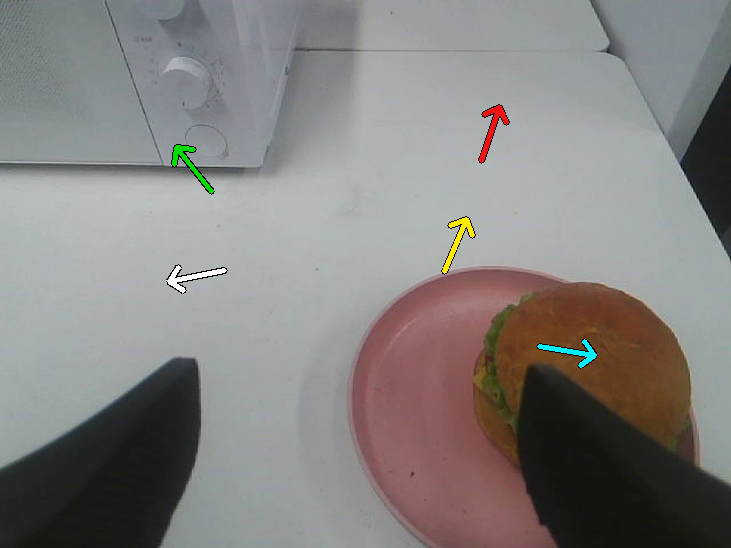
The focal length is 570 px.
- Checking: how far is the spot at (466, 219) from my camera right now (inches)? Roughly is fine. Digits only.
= 19
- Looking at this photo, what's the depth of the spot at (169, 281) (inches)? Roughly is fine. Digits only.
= 18
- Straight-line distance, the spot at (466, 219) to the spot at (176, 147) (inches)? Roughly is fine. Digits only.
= 10
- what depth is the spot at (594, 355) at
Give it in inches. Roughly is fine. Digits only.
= 11
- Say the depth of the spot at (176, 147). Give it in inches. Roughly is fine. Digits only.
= 20
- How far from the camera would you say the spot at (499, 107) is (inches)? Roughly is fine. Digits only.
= 24
